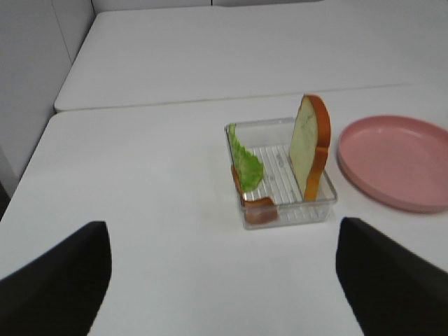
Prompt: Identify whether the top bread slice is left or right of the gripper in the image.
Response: Right!

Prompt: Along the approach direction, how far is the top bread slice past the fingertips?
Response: Roughly 35 centimeters.

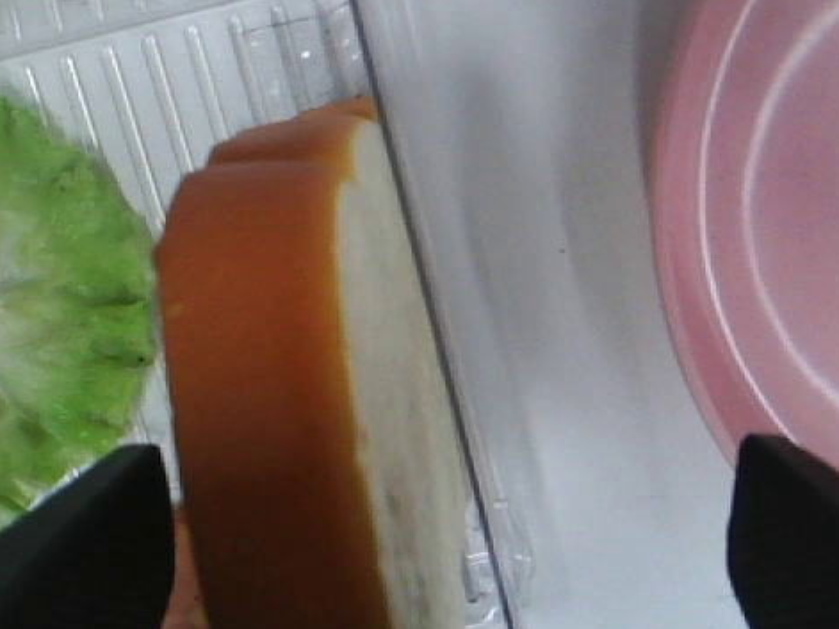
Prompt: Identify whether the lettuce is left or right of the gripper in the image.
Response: Left!

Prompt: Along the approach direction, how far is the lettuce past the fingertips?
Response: Roughly 11 centimeters.

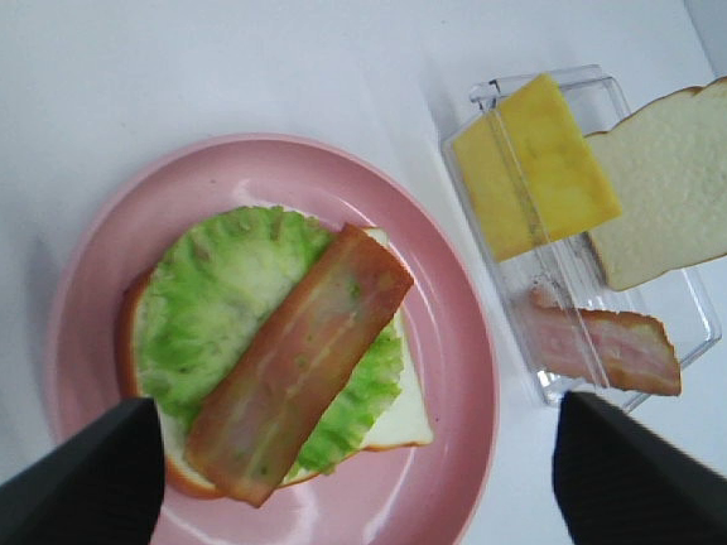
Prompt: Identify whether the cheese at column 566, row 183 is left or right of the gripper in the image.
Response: Right!

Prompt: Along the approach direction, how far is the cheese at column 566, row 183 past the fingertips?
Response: Roughly 21 centimeters.

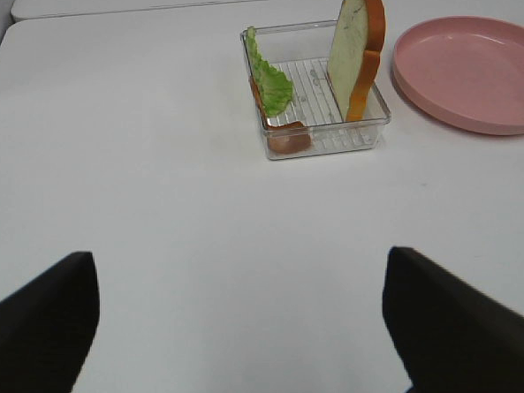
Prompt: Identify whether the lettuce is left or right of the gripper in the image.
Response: Right!

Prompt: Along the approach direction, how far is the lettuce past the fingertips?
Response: Roughly 41 centimeters.

